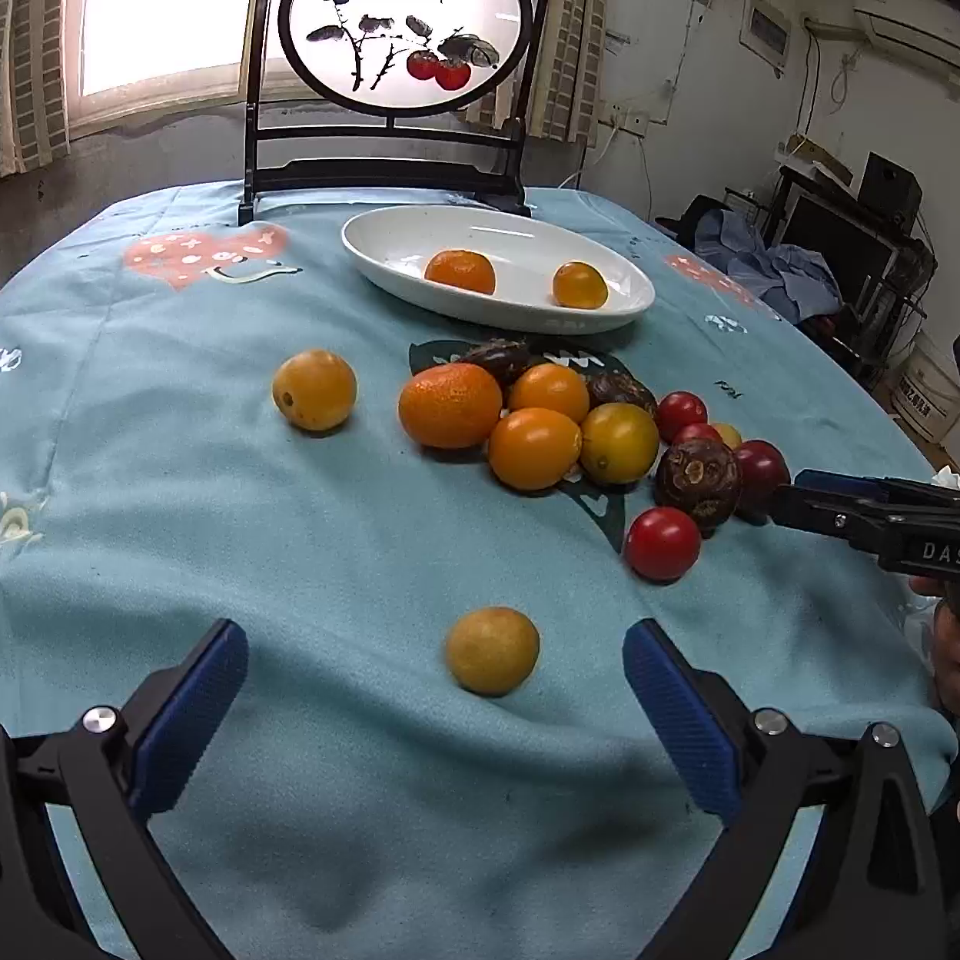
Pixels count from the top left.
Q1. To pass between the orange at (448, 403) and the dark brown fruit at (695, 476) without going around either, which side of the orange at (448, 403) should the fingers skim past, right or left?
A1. right

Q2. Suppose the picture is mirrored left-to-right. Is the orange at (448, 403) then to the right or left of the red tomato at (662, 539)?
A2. right

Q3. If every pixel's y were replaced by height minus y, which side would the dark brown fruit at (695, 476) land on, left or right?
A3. right

